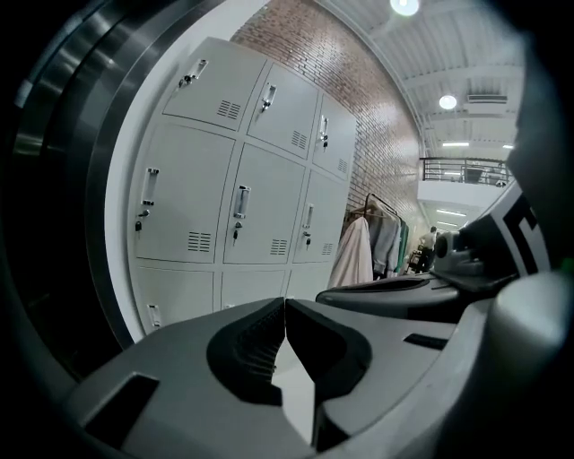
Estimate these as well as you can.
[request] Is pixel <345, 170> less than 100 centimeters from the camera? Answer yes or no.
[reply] yes
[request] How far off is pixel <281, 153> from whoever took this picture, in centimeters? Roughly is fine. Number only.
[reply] 49
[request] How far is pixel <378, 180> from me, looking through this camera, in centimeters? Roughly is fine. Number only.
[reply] 143
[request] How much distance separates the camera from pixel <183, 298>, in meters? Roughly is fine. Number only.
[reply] 0.36
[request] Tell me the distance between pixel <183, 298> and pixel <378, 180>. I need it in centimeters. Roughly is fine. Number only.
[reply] 198
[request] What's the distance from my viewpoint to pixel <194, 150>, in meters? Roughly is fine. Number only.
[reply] 0.35
